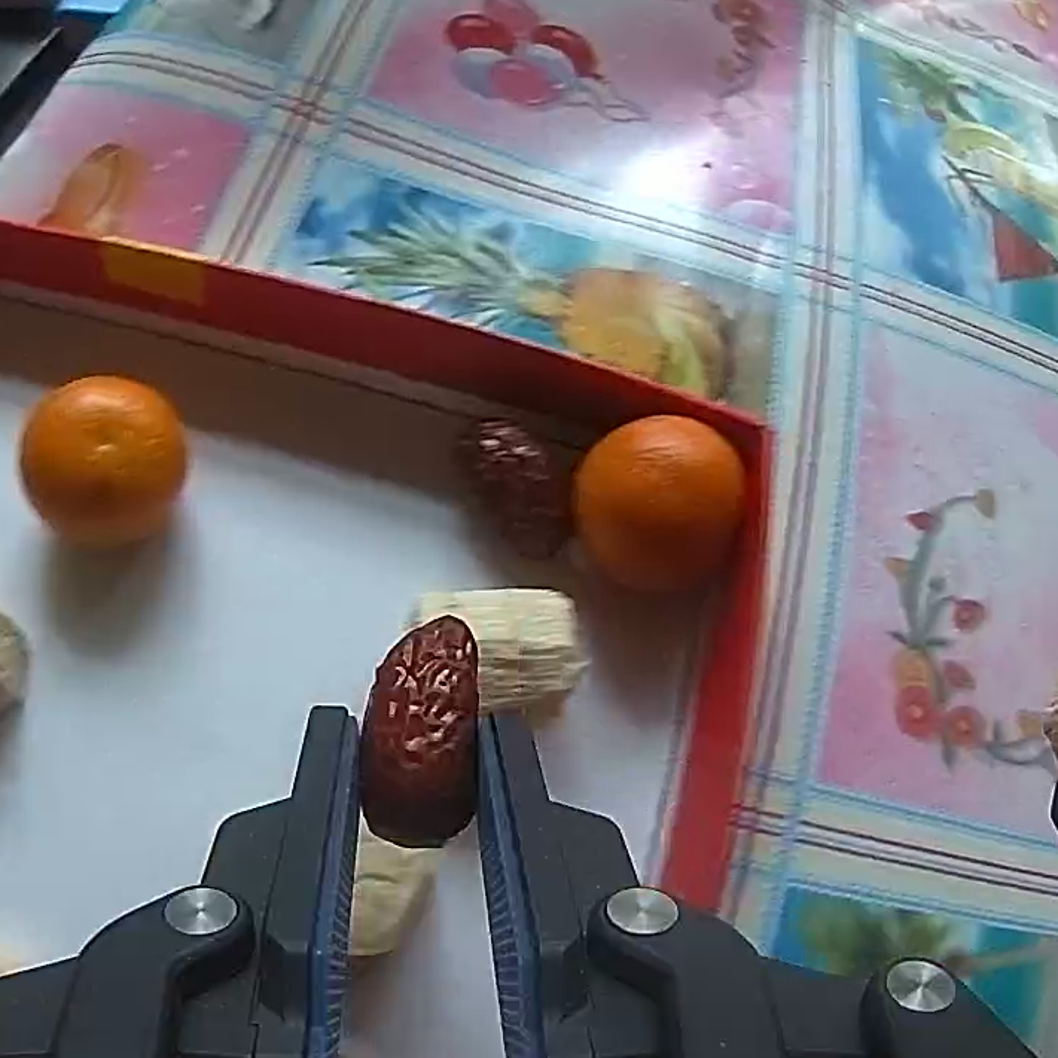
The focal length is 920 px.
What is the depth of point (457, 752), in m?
0.117
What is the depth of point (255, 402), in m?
0.199
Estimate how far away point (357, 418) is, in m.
0.199
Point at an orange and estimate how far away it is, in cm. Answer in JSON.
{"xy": [104, 460], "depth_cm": 16.1}
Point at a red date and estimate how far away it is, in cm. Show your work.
Pixel: (418, 783)
Endpoints: (361, 727), (474, 731)
Size in the image = √((474 − 361)² + (731 − 727)²) = 113 px
Physical size ≈ 1.5 cm
Distance from the camera = focal length × physical size ÷ size in the image = 920 × 1.5 ÷ 113 = 12.2 cm
